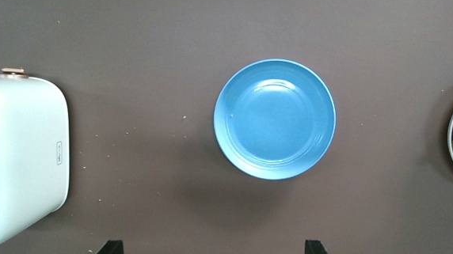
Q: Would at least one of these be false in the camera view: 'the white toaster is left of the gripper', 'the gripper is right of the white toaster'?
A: no
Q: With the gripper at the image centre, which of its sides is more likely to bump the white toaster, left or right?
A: left
